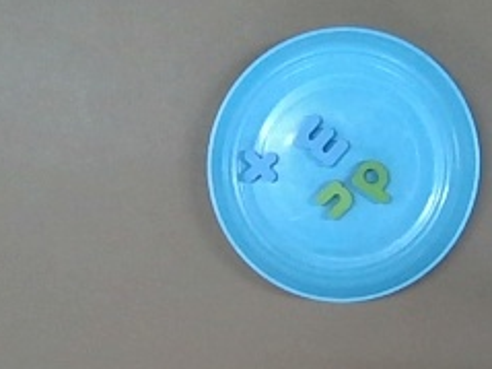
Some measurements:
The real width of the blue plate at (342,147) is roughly 19.9 centimeters.
